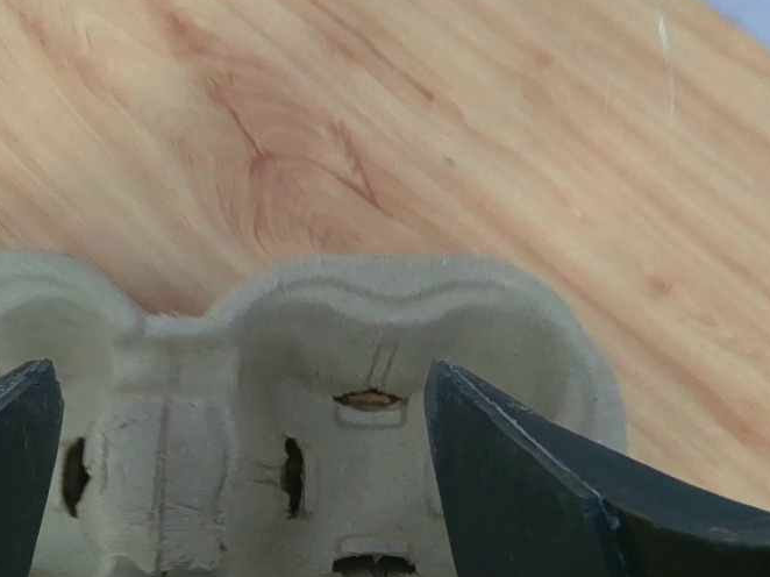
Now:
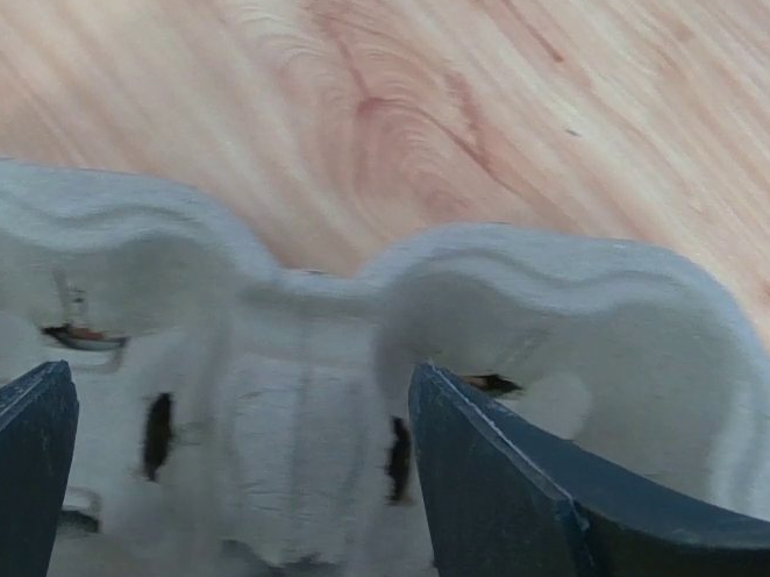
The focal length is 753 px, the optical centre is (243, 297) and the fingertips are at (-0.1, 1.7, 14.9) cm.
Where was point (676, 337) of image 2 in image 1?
[516, 337]
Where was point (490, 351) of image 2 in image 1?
[358, 368]
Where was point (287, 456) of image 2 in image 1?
[152, 476]
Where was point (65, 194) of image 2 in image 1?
out of view
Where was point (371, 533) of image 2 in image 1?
[267, 543]
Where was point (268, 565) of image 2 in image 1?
[145, 574]
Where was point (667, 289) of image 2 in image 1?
[493, 293]
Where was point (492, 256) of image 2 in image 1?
[330, 283]
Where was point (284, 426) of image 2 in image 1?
[150, 451]
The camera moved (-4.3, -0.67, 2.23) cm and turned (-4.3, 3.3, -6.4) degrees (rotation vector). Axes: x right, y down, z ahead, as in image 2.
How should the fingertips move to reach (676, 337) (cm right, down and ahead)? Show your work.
In image 1: (516, 337)
Lens distortion: small
Without the rotation = (516, 337) rotated by (4.3, -3.3, 6.4) degrees = (464, 307)
Shift in x = 464 − 676 = -212 px
Pixels from centre = 464 − 243 = 221 px
Depth = (focal length × move right − pixels from centre × move ahead) / shift = (753 × (-4.3) − 221 × 2.23) / (-212) = (-3237.9 − 492.83) / (-212) = -3730.73 / (-212) = 17.6 cm
Right of the camera = (x − centre x) × depth / focal length = (676 − 243) × 17.6 / 753 = 10.1 cm
Down from the camera = (y − centre y) × depth / focal length = (337 − 297) × 17.6 / 753 = 0.9 cm
Offset = (right, down, depth) − fingertips = (10.1, 0.9, 17.6) − (-0.1, 1.7, 14.9) = (10.2, -0.8, 2.7) cm
If I closed now, would that point be between the fingertips? no
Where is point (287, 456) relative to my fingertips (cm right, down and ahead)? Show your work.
In image 1: (152, 476)
Lens distortion: small
Without the rotation = (152, 476) rotated by (4.3, -3.3, 6.4) degrees = (93, 405)
Shift in x = 93 − 287 = -194 px
Pixels from centre = 93 − 243 = -150 px
Depth = (focal length × move right − pixels from centre × move ahead) / shift = (753 × (-4.3) − (-150) × 2.23) / (-194) = (-3237.9 − (-334.5)) / (-194) = -2903.4 / (-194) = 15.0 cm
Right of the camera = (x − centre x) × depth / focal length = (287 − 243) × 15.0 / 753 = 0.9 cm
Down from the camera = (y − centre y) × depth / focal length = (456 − 297) × 15.0 / 753 = 3.2 cm
Offset = (right, down, depth) − fingertips = (0.9, 3.2, 15.0) − (-0.1, 1.7, 14.9) = (1.0, 1.5, 0.1) cm
If I closed now, would that point be between the fingertips? yes
